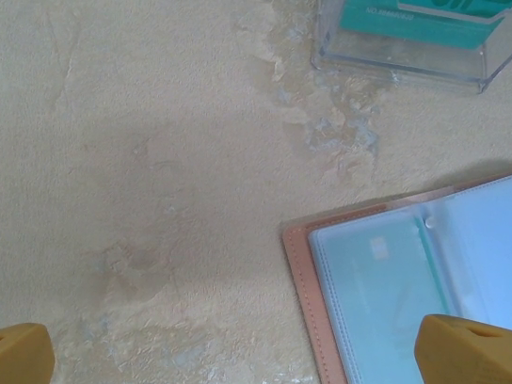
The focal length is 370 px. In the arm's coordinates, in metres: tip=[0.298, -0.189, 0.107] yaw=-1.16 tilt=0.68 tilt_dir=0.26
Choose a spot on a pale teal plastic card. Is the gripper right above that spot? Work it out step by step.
Pale teal plastic card: at (372, 326)
Going straight down, the gripper lands at: (206, 309)
Gap right in the picture ≈ 0.081 m
Gap up in the picture ≈ -0.008 m
Picture right, in the arm's axes = (cos(yaw), sin(yaw)) = (cos(-1.16), sin(-1.16)) = (0.399, -0.917)
Picture up, in the arm's axes = (-sin(yaw), cos(yaw)) = (0.917, 0.399)
Move = gap right × picture right + gap up × picture up = 0.081 × (0.399, -0.917) + (-0.008) × (0.917, 0.399) = (0.025, -0.077) m
Goal = tip + move = (0.298, -0.189) + (0.025, -0.077) = (0.323, -0.266) m
Distance to move = √(0.025² + (-0.077)²) = 0.081 m
Lined up (within 0.02 m)? 0.081 ≥ 0.02, so no
